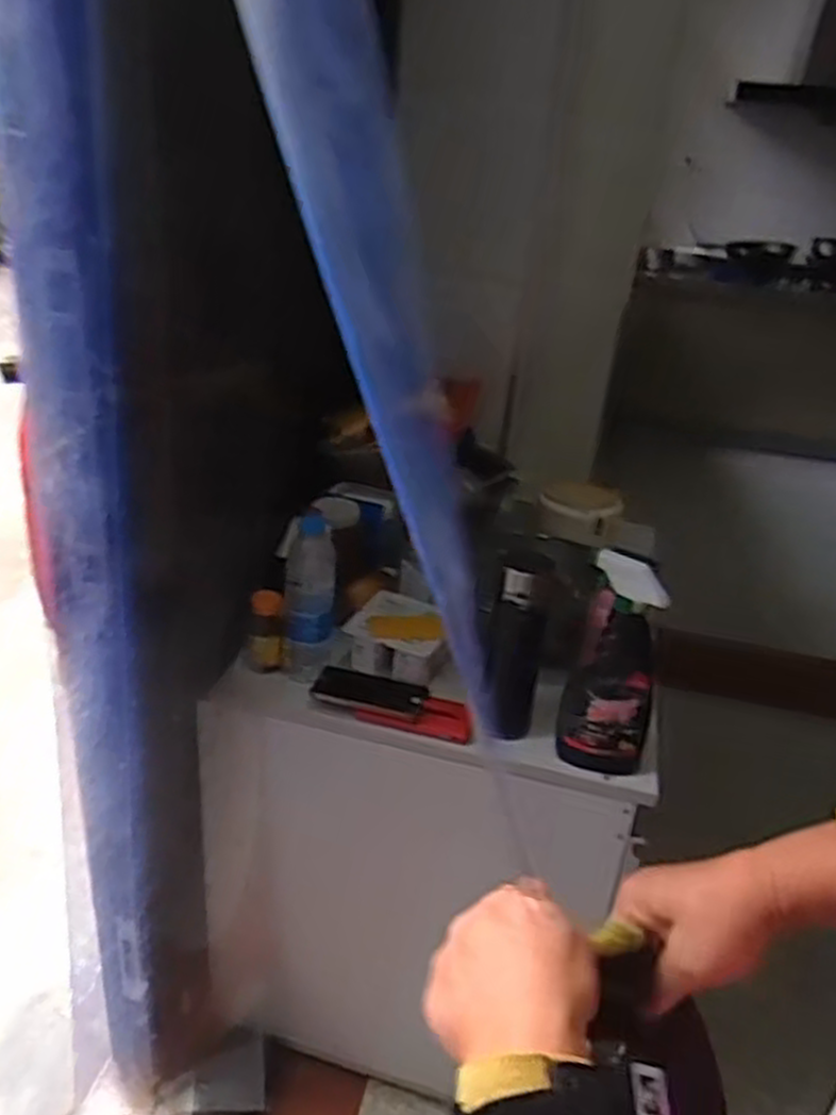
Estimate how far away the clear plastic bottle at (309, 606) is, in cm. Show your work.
Opposite edges: (312, 509), (307, 682)
Real size ≈ 22.2 cm
Size in the image = √((312 − 307)² + (682 − 509)²) = 173 px
Focal length ≈ 840 px
Depth = focal length × real size ÷ size in the image = 840 × 22.2 ÷ 173 = 107.8 cm
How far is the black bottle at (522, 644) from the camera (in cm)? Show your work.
Opposite edges: (528, 549), (504, 740)
Real size ≈ 22.2 cm
Size in the image = √((528 − 504)² + (740 − 549)²) = 193 px
Depth = focal length × real size ÷ size in the image = 840 × 22.2 ÷ 193 = 96.6 cm
